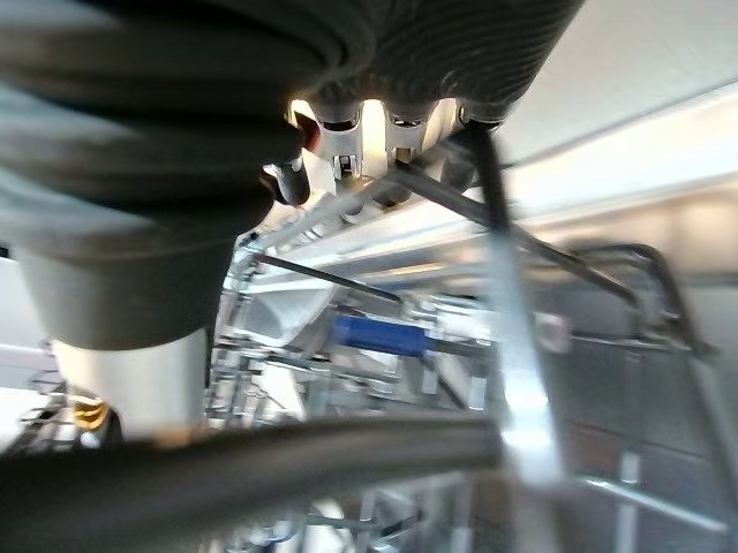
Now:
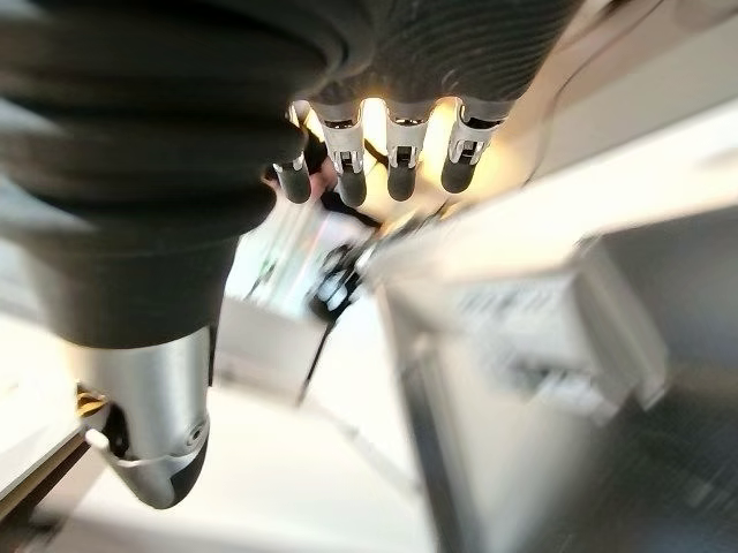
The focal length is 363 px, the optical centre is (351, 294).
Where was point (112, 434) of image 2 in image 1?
on the gripper
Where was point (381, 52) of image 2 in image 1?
on the gripper
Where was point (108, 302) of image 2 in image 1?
on the gripper
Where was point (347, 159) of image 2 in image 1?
on the gripper
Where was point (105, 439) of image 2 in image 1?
moved
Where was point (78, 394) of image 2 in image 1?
on the gripper
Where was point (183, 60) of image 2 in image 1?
on the gripper
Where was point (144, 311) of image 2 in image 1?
on the gripper
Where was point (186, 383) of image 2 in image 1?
on the gripper
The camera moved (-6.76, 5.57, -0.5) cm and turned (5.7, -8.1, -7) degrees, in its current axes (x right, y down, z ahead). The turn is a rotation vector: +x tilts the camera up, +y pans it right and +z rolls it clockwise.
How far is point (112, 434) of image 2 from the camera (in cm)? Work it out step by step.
Same point in image 1: it moves with the camera, so can't triangulate
Depth ≈ 7.0 cm
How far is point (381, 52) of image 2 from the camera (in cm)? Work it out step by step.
Same point in image 1: it moves with the camera, so can't triangulate
Depth ≈ 7.0 cm
